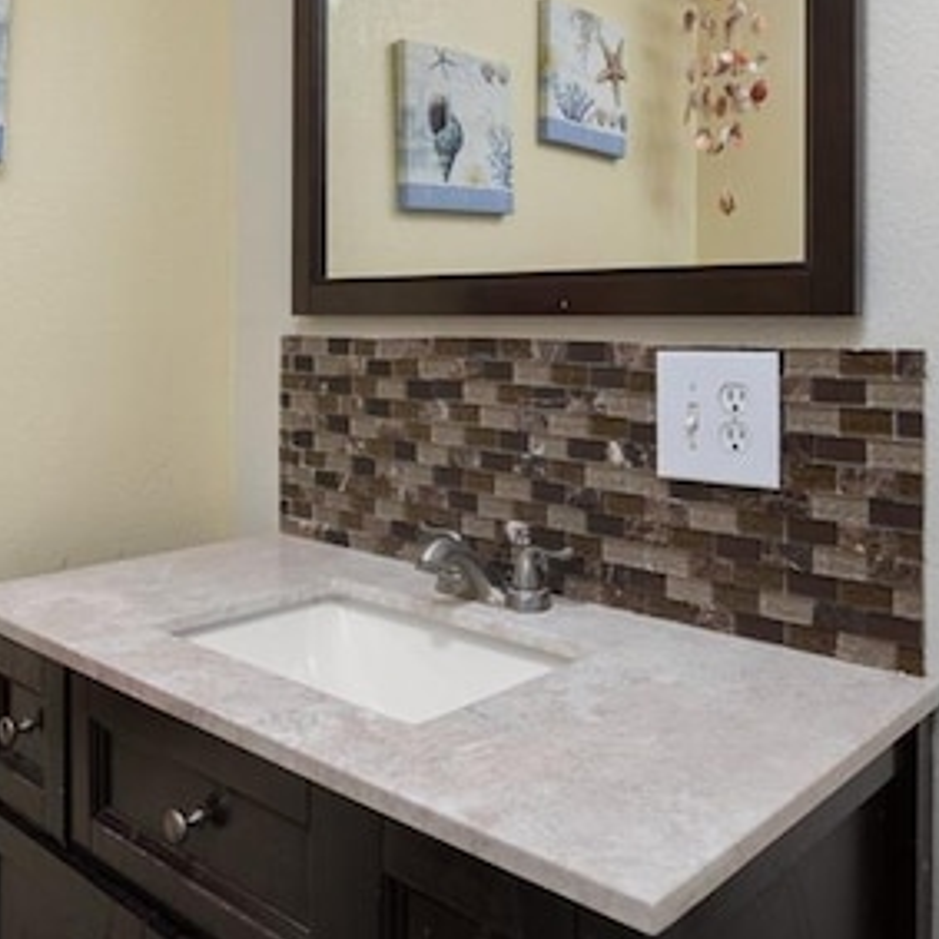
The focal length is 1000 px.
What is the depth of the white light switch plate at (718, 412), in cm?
96.4
